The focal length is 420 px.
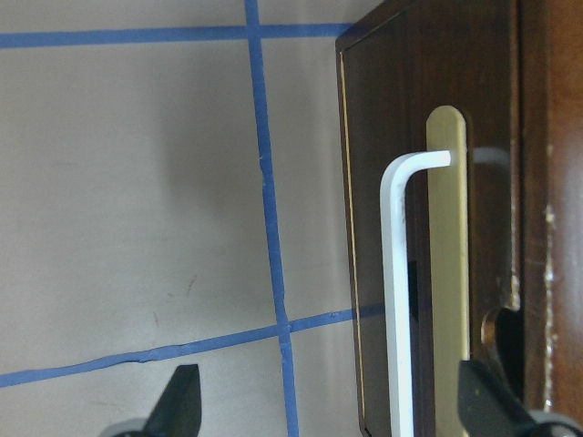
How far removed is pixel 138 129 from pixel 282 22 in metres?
0.136

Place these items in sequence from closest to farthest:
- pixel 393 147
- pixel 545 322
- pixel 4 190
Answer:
1. pixel 545 322
2. pixel 393 147
3. pixel 4 190

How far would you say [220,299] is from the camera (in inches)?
13.51

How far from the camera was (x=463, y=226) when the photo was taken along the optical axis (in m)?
0.193

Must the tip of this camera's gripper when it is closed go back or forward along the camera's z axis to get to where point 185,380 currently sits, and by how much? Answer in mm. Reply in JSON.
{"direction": "back", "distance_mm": 28}

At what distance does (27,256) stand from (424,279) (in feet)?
0.896

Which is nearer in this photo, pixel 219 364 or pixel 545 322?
pixel 545 322

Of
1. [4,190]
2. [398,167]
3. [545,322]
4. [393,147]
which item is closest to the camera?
[545,322]

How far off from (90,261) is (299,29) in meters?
0.238

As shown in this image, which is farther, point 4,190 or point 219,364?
point 219,364

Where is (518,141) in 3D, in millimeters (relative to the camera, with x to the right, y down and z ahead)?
(86, -30, 161)

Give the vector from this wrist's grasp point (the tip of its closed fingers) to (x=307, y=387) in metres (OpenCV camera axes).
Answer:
(-0.001, 0.090, 0.213)

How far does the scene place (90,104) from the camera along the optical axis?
0.984ft

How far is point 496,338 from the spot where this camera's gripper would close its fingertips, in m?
0.081

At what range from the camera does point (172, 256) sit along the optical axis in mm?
329

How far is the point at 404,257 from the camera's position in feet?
0.661

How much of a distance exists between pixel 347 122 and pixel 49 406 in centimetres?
31.8

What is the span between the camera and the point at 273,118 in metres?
0.333

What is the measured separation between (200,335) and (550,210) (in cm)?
27.3

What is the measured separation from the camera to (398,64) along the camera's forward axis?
241 millimetres

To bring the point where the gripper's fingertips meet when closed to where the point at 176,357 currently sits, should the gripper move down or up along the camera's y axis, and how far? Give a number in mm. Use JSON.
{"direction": "down", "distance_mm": 53}

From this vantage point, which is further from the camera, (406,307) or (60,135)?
(60,135)

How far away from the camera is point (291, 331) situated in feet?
1.189

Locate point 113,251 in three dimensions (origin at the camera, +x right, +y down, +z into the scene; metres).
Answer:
(-0.136, 0.024, 0.318)

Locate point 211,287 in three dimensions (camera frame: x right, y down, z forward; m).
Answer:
(-0.066, 0.054, 0.340)

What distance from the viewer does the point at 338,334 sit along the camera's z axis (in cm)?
37.4

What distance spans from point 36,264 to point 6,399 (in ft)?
0.348
